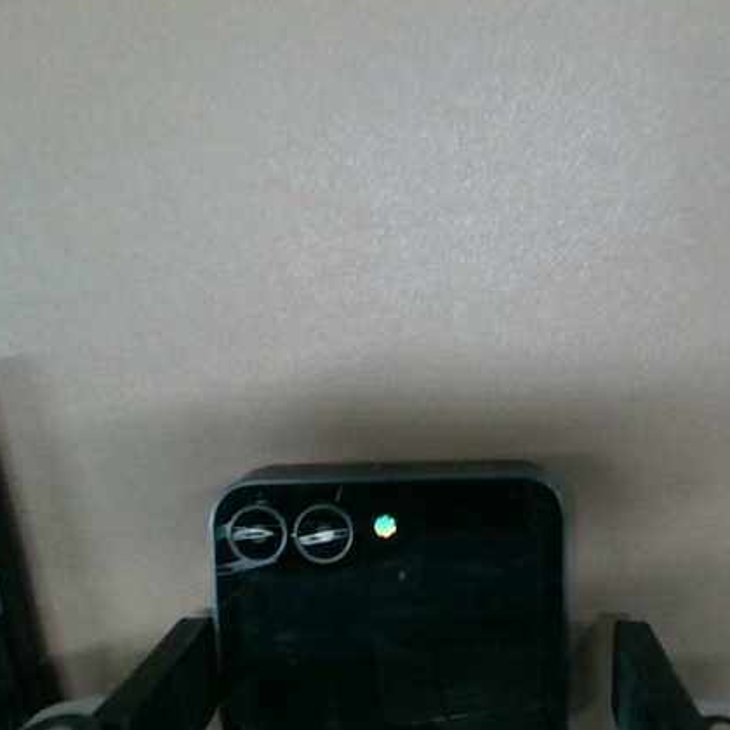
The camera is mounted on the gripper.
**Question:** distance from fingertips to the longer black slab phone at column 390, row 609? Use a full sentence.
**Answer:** From the end effector fingertips to the longer black slab phone at column 390, row 609 it is 34 mm.

